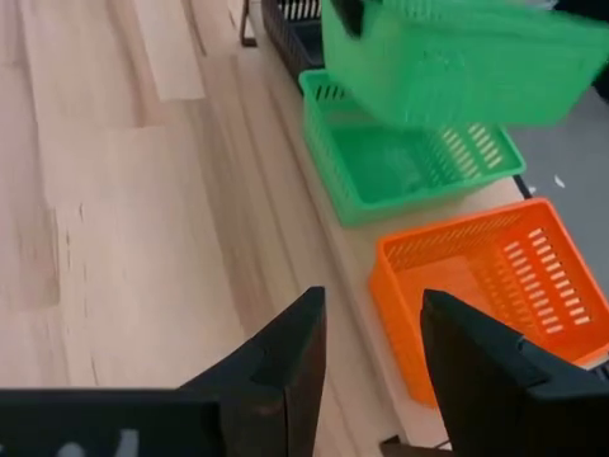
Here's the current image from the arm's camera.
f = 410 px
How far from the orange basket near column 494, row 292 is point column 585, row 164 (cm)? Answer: About 190.8 centimetres
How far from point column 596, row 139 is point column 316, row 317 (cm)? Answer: About 236.4 centimetres
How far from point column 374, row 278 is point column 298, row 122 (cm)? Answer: About 15.1 centimetres
